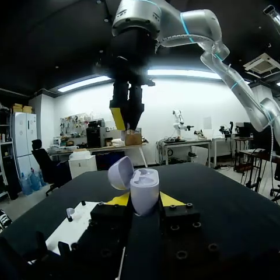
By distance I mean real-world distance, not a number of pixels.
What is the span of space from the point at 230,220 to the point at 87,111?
3.567 metres

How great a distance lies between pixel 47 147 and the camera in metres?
2.811

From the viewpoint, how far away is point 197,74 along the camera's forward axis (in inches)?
108.26

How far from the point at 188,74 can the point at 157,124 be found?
63.24 inches

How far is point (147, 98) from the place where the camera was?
312.5cm

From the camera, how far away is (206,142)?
7.186ft

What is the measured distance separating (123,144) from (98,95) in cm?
171.1

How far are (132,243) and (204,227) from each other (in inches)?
5.49

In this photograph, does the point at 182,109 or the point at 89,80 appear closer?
the point at 89,80

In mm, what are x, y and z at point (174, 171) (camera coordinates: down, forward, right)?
(148, 556, 165)

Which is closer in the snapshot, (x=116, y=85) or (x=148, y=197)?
(x=148, y=197)

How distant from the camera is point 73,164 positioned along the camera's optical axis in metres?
1.973

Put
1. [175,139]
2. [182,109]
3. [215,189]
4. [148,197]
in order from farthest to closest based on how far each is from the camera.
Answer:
[182,109]
[175,139]
[215,189]
[148,197]

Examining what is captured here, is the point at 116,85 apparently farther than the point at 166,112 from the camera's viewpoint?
No

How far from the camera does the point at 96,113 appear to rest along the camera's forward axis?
315.9 centimetres

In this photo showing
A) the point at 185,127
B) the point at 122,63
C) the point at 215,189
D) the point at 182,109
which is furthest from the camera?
the point at 182,109

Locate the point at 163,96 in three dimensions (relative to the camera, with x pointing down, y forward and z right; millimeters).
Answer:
(-1165, 3101, 616)

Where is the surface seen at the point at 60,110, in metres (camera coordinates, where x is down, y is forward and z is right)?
(-0.955, 3.227, -2.492)

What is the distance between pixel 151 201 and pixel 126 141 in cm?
239.3

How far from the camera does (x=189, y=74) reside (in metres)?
2.737

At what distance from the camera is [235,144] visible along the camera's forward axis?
2853 millimetres

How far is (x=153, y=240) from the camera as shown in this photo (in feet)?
0.536

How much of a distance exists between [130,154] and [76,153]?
4.604 feet
